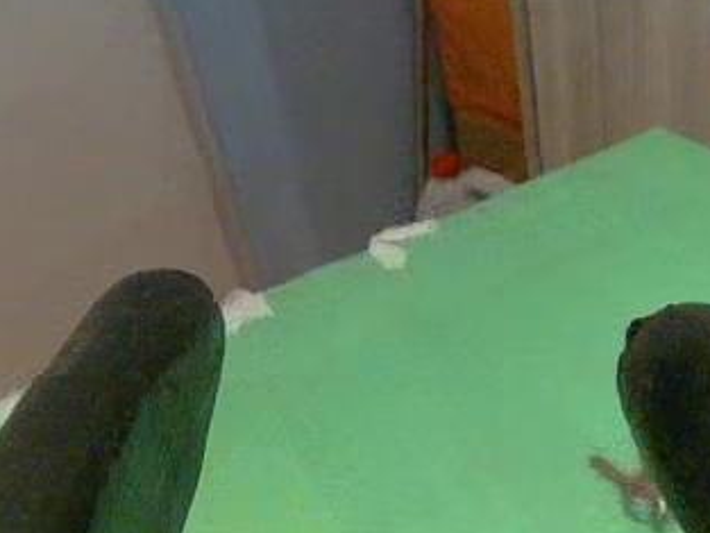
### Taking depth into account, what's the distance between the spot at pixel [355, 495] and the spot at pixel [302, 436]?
5.1 cm

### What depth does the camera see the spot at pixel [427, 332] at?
50.8 cm

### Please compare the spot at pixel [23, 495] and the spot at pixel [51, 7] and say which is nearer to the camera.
The spot at pixel [23, 495]

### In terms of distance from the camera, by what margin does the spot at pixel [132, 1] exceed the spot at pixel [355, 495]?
45.0 cm

